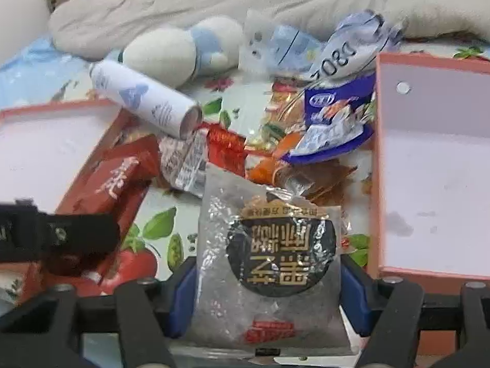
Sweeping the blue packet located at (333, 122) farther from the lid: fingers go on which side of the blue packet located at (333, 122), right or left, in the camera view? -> Left
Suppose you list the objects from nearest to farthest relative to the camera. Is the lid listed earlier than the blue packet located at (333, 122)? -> No
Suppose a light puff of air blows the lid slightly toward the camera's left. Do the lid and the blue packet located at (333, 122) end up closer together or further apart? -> Further apart
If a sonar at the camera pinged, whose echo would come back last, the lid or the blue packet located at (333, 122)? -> The lid
